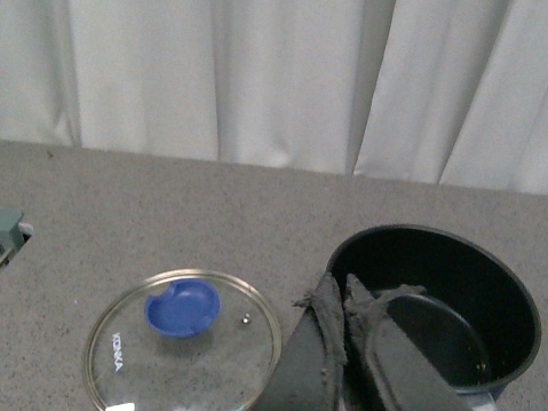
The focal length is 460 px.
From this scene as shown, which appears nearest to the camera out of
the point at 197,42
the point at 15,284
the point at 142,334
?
the point at 142,334

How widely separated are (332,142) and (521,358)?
0.372 m

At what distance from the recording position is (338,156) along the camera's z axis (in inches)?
25.31

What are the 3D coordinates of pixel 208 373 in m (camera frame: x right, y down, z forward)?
(-0.055, 0.142, 0.388)

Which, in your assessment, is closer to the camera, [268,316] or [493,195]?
[268,316]

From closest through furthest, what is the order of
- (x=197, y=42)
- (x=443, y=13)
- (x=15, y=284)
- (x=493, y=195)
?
(x=15, y=284) → (x=443, y=13) → (x=197, y=42) → (x=493, y=195)

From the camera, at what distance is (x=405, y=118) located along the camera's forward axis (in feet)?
1.940

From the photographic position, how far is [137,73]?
60.5cm

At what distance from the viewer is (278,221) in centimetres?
56.4

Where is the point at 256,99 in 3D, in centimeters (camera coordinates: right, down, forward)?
(-2.3, -14.3, 61.8)

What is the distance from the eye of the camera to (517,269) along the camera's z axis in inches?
20.37

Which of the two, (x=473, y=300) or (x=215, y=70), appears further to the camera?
(x=215, y=70)

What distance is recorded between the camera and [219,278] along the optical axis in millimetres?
472

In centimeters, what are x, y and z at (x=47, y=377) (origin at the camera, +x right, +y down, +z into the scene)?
(-18.7, 14.2, 38.2)

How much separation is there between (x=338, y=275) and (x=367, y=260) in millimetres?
47

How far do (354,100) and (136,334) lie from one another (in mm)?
387

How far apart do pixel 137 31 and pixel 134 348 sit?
38.2 centimetres

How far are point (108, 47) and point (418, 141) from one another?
0.427 metres

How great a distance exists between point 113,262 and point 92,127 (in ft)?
0.847

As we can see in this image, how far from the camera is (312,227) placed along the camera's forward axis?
0.559 metres

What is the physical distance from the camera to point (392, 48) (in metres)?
0.527

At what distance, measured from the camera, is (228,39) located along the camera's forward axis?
1.898 feet

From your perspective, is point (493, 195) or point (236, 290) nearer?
point (236, 290)
